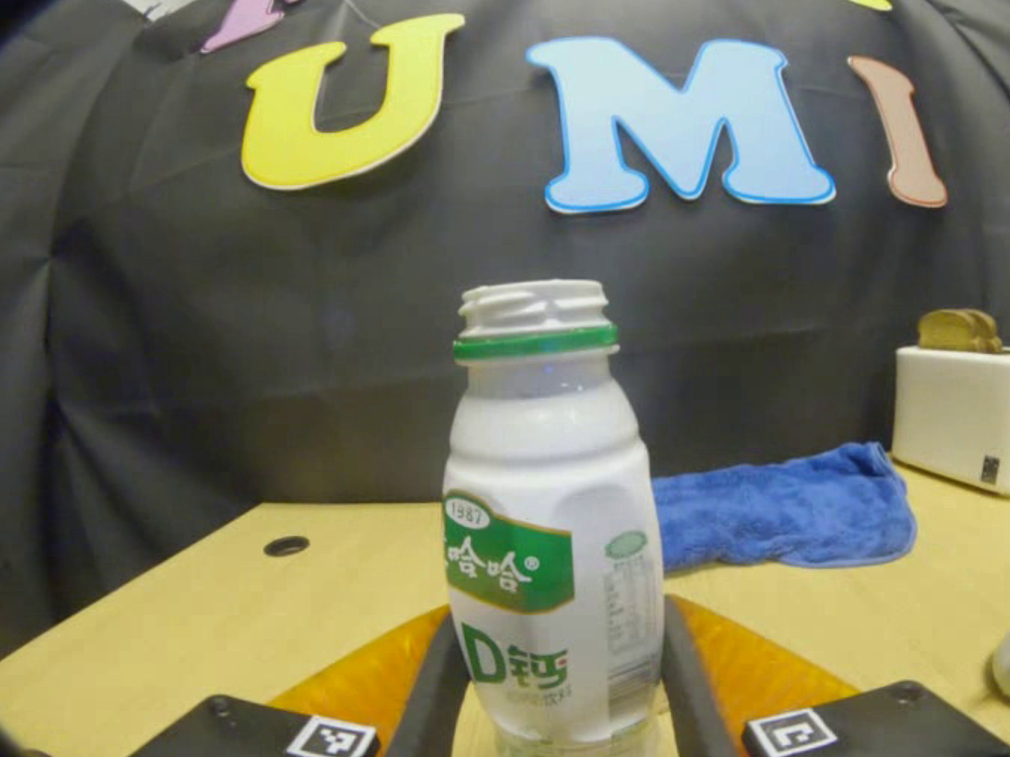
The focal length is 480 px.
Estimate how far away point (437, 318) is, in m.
0.522
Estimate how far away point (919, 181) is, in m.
0.494
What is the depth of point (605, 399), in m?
0.103
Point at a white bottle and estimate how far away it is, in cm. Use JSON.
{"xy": [553, 542], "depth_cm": 9.2}
